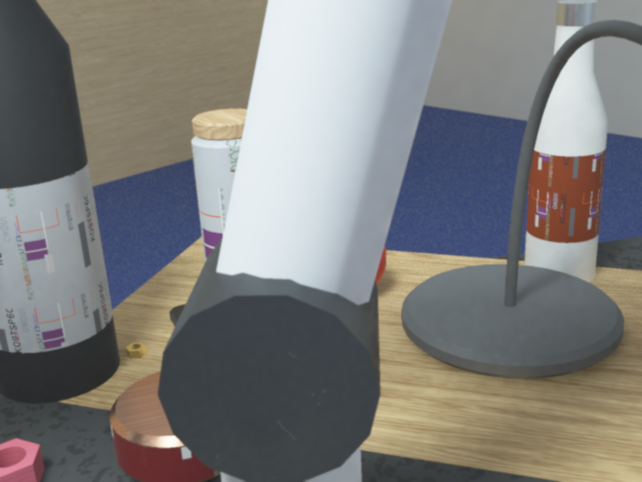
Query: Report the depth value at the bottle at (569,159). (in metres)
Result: 0.643
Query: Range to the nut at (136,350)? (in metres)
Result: 0.603
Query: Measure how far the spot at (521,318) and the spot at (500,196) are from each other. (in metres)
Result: 2.328
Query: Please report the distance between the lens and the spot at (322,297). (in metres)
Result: 0.274
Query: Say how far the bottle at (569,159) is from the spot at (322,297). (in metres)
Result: 0.428
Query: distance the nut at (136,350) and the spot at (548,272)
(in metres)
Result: 0.340
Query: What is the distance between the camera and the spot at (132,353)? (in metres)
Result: 0.603
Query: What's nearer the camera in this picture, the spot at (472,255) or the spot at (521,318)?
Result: spot at (521,318)
